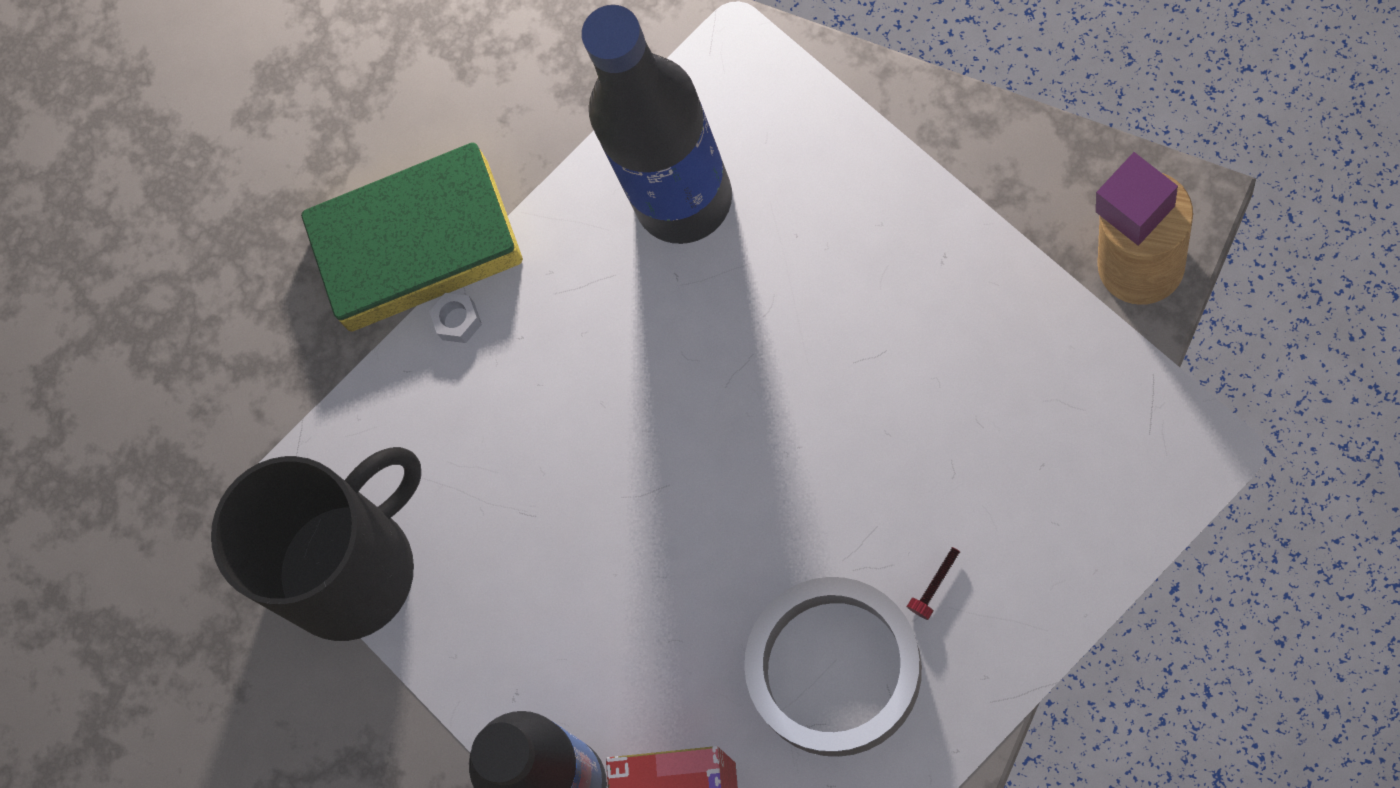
Prompt: what depth is the sponge at (411, 237) at
Response: Approximately 1.35 m.

Prompt: How far is the bolt at (932, 588) from me, looking through this camera?
Response: Approximately 1.27 m.

Prompt: How far back is the nut at (452, 304) relative to the bottle at (532, 755), as seen by the camera?
Response: Approximately 0.21 m.

